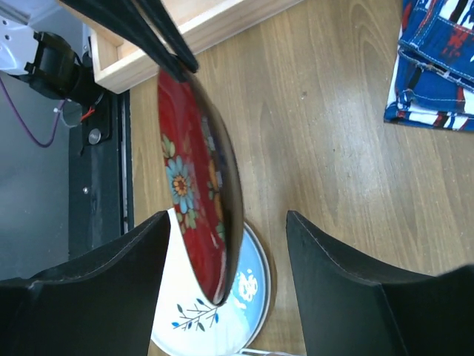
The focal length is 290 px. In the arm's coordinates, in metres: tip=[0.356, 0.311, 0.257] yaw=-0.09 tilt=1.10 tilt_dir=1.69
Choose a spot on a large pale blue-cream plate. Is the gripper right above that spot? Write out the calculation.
Large pale blue-cream plate: at (189, 328)
Spot straight below the gripper: (306, 228)
Offset right in the picture ≈ -0.161 m
Offset up in the picture ≈ -0.132 m
Picture right, in the arm's axes = (cos(yaw), sin(yaw)) = (cos(-0.09), sin(-0.09)) = (0.996, -0.090)
Picture up, in the arm's axes = (-sin(yaw), cos(yaw)) = (0.090, 0.996)
Move = offset right · picture right + offset up · picture up = -0.161 · (0.996, -0.090) + (-0.132) · (0.090, 0.996) = (-0.172, -0.117) m
Goal = tip + move = (0.356, 0.311) + (-0.172, -0.117) = (0.184, 0.194) m
Length of the move = √((-0.172)² + (-0.117)²) = 0.208 m
Lined up (within 0.02 m)? 0.208 ≥ 0.02, so no
